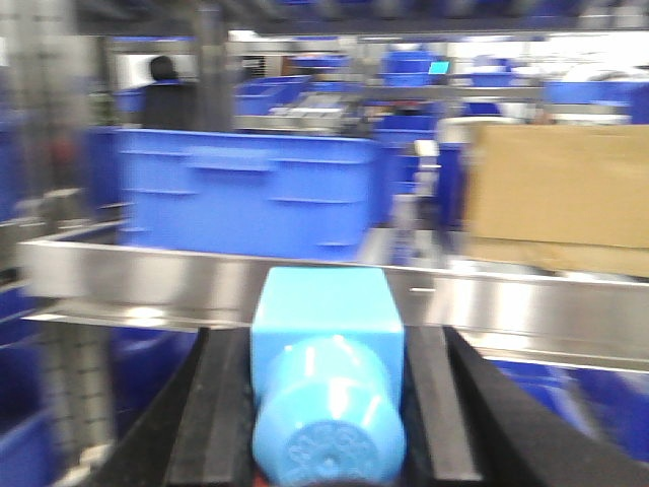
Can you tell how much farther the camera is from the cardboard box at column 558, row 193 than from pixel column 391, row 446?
about 53.0 cm
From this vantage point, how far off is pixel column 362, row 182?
about 63.4 cm
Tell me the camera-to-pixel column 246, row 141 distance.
about 62.8 cm
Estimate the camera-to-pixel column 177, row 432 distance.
about 7.7 cm
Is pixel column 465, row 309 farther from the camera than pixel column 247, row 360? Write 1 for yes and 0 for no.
1
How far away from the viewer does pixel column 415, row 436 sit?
about 8.8 cm
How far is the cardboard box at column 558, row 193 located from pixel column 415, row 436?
about 60.1 cm
